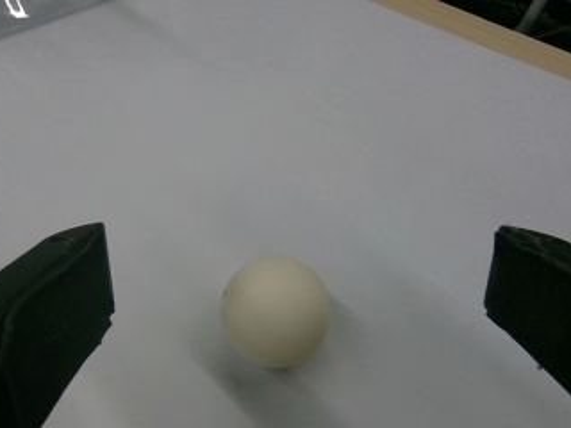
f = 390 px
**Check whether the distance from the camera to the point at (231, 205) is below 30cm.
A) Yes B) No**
A

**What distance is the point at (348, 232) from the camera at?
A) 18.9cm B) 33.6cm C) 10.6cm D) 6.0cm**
A

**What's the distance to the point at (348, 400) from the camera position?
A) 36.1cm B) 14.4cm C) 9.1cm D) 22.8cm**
B

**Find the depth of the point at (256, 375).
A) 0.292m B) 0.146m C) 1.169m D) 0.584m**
B

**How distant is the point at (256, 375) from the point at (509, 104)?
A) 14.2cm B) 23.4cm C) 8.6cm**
B

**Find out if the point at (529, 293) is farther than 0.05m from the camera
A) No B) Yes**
B

